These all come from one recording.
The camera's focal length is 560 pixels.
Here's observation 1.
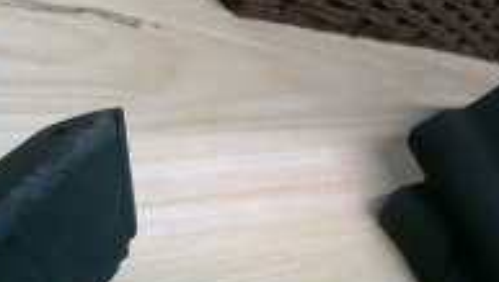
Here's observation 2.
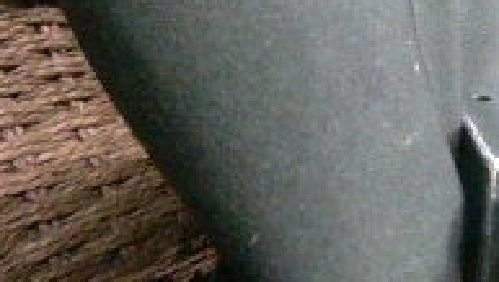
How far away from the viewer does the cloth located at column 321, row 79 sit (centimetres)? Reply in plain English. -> About 6 cm from the camera.
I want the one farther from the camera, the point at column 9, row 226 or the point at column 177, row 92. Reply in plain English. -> The farther one is the point at column 9, row 226.
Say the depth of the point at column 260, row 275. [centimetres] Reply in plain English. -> It's 6 cm away.
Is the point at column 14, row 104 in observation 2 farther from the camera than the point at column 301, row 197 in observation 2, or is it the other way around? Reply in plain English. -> The point at column 14, row 104 in observation 2 sits farther back.
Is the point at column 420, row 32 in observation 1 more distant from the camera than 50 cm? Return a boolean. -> false
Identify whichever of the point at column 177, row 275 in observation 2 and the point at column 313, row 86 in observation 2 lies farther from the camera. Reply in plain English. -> I'd go with the point at column 177, row 275 in observation 2.
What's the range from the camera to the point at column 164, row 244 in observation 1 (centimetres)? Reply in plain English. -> Estimated at 17 cm.
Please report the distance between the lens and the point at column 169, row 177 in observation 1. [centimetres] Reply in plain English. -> It's about 18 cm away.
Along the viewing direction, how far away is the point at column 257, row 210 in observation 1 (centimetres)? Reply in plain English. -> Close to 19 cm.
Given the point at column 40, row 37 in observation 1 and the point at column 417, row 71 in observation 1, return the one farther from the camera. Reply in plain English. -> That's the point at column 417, row 71 in observation 1.
